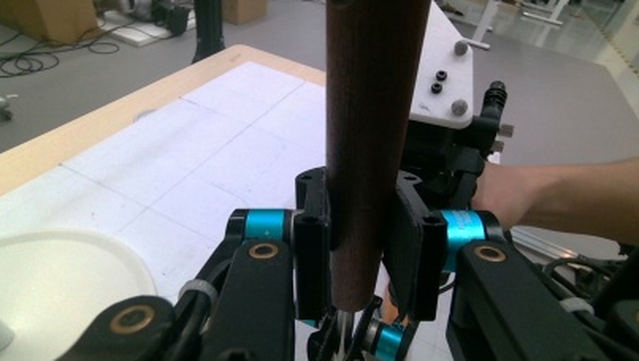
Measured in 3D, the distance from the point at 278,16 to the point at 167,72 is 1.330 metres.
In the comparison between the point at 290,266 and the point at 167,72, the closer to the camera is the point at 290,266.
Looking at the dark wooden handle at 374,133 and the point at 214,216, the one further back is the point at 214,216.
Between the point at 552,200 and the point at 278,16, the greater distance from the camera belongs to the point at 278,16.
